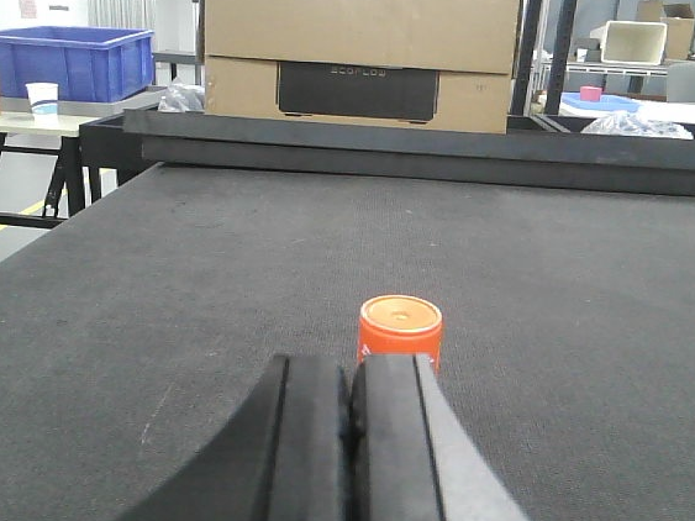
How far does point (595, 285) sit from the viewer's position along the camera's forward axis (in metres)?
0.586

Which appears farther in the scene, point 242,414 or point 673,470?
point 673,470

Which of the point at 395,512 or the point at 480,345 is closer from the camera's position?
the point at 395,512

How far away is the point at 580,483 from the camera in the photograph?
0.334 metres

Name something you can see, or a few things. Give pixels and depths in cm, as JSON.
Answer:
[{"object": "blue crate", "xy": [70, 62], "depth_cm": 137.4}, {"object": "cardboard box", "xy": [359, 52], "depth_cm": 86.5}, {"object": "side table", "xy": [8, 119], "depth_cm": 132.7}, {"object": "capacitor", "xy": [401, 329], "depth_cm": 32.8}]

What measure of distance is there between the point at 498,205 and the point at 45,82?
1112 mm

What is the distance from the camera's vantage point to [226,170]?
90.8 cm

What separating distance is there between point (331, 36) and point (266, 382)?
2.735 ft

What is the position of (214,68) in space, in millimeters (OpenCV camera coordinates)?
(-197, -283, 888)

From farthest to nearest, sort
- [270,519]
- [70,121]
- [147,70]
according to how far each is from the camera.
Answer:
[147,70]
[70,121]
[270,519]

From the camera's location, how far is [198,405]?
0.380 meters

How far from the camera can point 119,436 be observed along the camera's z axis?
35.0cm

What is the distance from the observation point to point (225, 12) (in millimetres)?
859

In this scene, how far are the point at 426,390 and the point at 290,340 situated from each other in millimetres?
367

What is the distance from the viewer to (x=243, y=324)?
478 mm

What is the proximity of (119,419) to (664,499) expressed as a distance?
0.981 feet

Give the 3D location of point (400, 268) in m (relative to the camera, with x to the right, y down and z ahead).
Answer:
(0.052, 0.008, 0.597)

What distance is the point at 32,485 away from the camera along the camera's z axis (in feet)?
1.024
